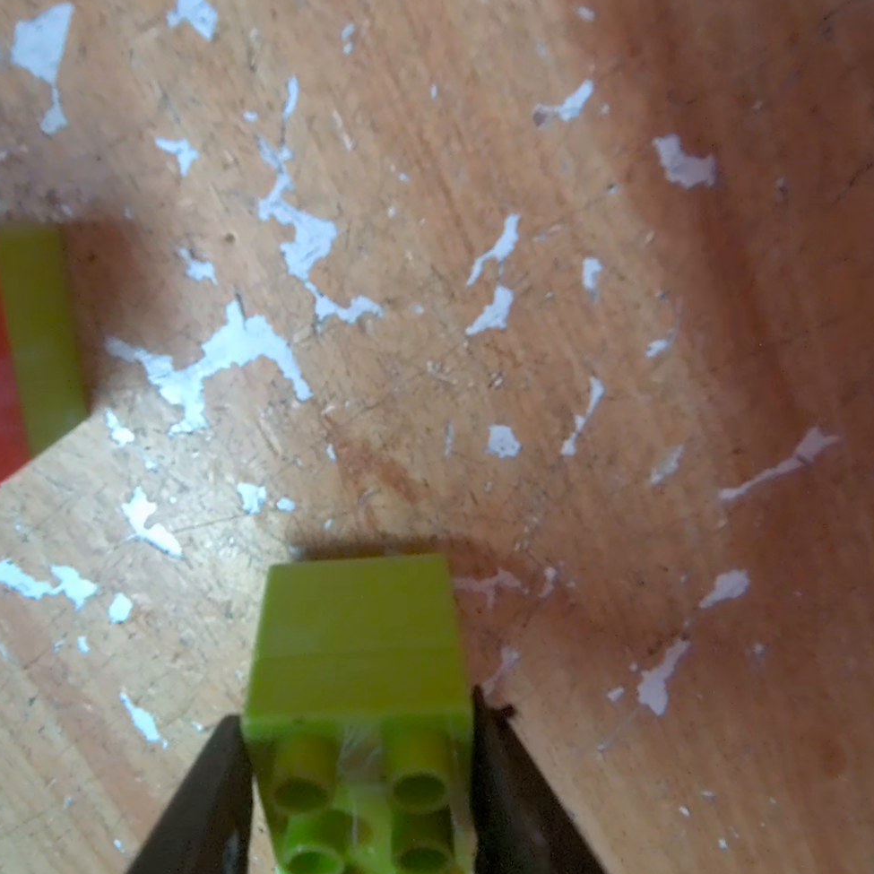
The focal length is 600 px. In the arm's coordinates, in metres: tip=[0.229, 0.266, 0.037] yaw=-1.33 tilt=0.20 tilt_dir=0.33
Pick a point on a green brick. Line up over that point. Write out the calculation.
Green brick: at (358, 641)
Spot straight below the gripper: (365, 748)
Offset right in the picture ≈ -0.002 m
Offset up in the picture ≈ 0.018 m
Picture right, in the arm's axes = (cos(yaw), sin(yaw)) = (cos(-1.33), sin(-1.33)) = (0.238, -0.971)
Picture up, in the arm's axes = (-sin(yaw), cos(yaw)) = (0.971, 0.238)
Move = offset right · picture right + offset up · picture up = -0.002 · (0.238, -0.971) + 0.018 · (0.971, 0.238) = (0.017, 0.006) m
Goal = tip + move = (0.229, 0.266) + (0.017, 0.006) = (0.246, 0.272) m
Length of the move = √(0.017² + 0.006²) = 0.018 m
Lined up before the move (within 0.02 m)? 0.018 < 0.02, so yes
